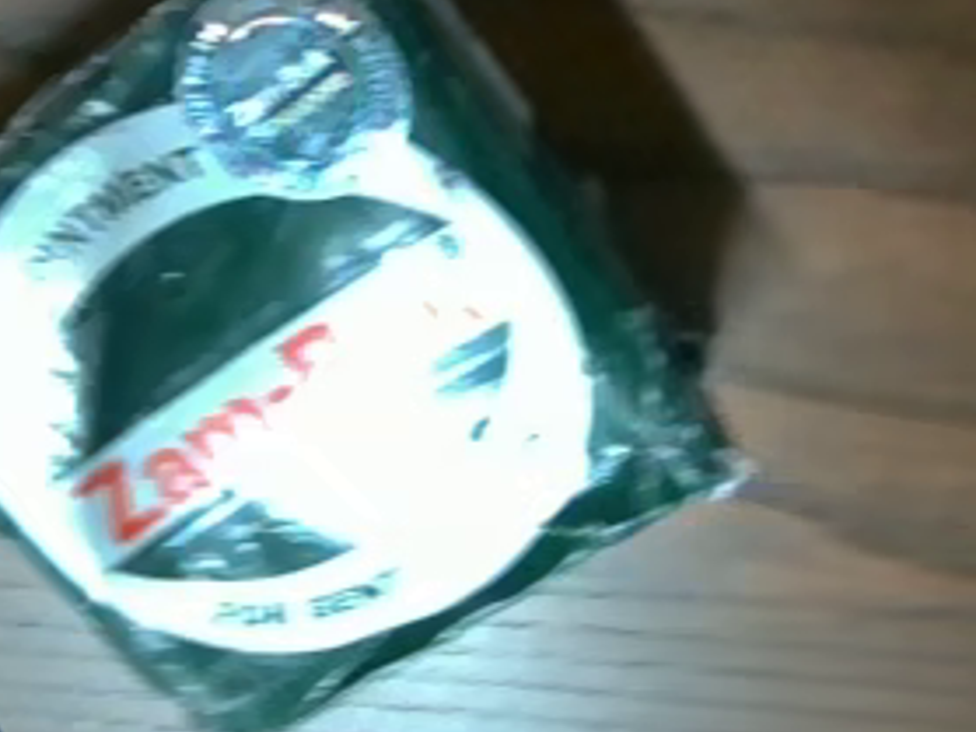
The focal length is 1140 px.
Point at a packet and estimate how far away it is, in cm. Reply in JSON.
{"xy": [253, 334], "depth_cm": 9.7}
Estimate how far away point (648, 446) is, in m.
0.101
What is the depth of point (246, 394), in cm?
9.9
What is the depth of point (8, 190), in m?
0.093
